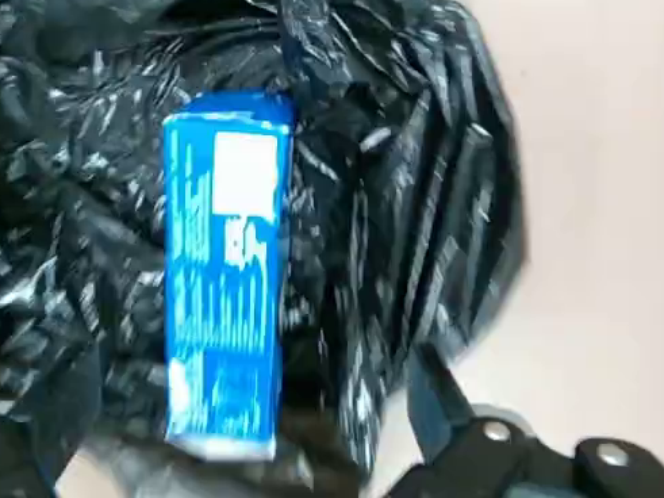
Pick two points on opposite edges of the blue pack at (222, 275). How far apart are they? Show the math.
Actual size ~ 5.5 cm
Endpoints: (165, 275), (281, 275)
Size in pixels = 281 - 165 = 116 px
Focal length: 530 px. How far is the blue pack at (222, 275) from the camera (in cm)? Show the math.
Distance from the camera = focal length * actual size / size in pixels = 530 * 5.5 / 116 = 25.1 cm
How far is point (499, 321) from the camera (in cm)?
29.8
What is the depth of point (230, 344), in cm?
25.8
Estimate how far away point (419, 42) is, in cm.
22.9
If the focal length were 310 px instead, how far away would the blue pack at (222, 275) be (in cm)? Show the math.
Distance from the camera = focal length * actual size / size in pixels = 310 * 5.5 / 116 = 14.7 cm
